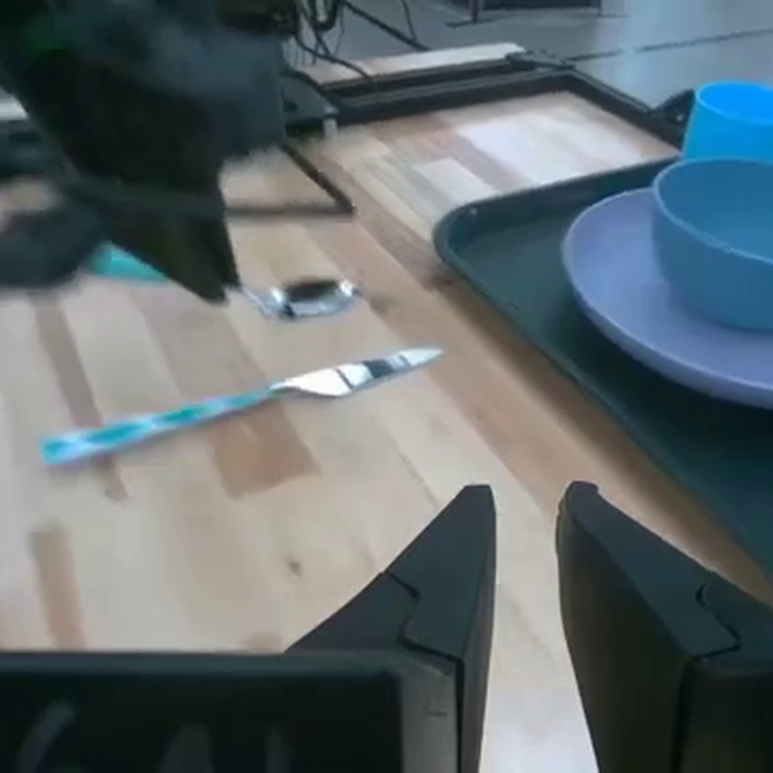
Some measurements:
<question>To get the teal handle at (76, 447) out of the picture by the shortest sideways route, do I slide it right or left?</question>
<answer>Left</answer>
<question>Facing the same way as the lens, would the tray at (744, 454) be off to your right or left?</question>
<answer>Right</answer>
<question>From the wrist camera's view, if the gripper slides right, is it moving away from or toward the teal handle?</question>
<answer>Away from</answer>
